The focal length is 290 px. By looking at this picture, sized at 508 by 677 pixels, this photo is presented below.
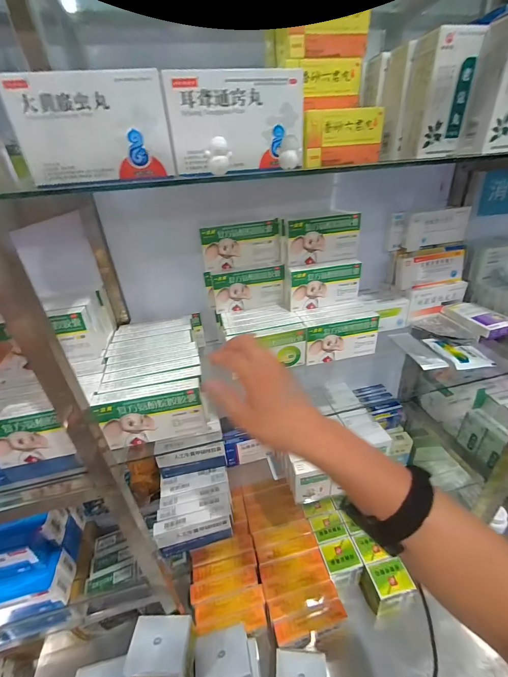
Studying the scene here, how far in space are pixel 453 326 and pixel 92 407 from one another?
62.7 cm

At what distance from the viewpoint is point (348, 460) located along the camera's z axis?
290 millimetres

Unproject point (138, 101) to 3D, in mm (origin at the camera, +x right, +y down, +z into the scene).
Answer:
(-123, -253, 314)

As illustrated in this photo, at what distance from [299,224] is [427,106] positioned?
0.682ft

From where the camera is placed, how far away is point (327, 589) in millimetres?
646

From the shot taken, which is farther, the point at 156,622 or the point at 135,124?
the point at 156,622

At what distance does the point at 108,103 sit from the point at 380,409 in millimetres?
752

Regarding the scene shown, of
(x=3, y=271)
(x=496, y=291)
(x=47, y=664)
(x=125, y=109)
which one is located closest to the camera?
(x=3, y=271)

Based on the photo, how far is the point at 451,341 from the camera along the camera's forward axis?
532 millimetres

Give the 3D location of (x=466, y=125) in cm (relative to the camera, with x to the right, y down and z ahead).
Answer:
(26.5, -26.6, 36.6)

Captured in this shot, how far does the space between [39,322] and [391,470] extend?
1.147 feet

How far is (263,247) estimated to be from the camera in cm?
51.6

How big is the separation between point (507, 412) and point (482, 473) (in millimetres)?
171

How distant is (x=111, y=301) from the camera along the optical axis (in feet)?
1.716

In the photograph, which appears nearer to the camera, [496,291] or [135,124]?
[135,124]

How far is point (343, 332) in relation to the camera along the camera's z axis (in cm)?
49.6

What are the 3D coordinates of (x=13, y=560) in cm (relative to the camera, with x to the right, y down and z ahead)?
(-37.3, 34.5, 45.7)

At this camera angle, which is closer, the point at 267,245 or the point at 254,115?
the point at 254,115

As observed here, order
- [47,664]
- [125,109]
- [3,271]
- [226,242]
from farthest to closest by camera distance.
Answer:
1. [47,664]
2. [226,242]
3. [125,109]
4. [3,271]

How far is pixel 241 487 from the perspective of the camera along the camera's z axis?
84.8cm

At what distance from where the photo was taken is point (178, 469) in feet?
1.935

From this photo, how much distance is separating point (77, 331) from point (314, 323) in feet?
1.169

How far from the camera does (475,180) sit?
564 millimetres
